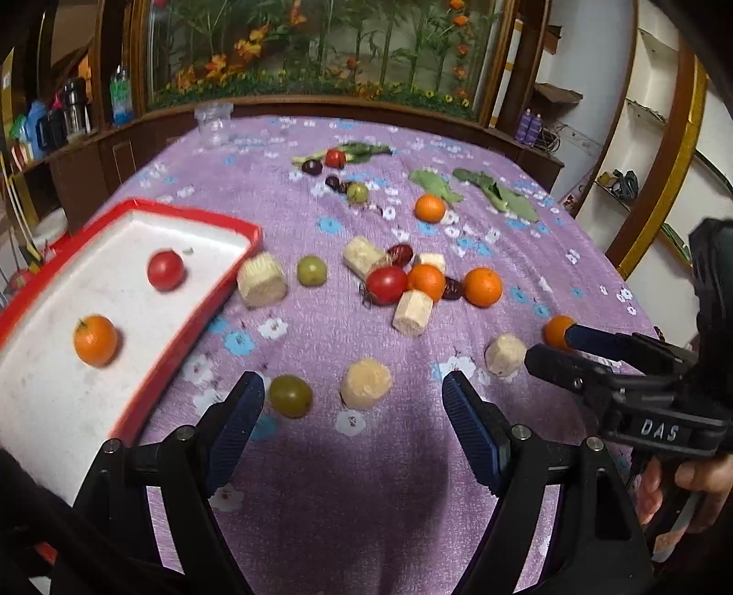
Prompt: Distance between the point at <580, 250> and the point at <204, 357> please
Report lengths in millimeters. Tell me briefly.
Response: Roughly 548 millimetres in a straight line.

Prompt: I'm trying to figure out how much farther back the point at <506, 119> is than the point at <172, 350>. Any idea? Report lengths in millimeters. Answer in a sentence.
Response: Depth difference is 1122 millimetres.

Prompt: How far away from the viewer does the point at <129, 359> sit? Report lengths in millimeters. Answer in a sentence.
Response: That's 145 millimetres.

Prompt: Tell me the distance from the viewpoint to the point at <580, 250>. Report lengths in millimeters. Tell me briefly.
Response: 366 millimetres from the camera.

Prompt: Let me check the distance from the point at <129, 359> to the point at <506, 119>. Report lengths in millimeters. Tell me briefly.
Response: roughly 1917 millimetres

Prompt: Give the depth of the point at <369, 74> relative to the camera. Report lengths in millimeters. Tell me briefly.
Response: About 1045 millimetres.

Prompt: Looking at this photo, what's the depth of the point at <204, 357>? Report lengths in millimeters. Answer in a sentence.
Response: The depth is 167 millimetres.

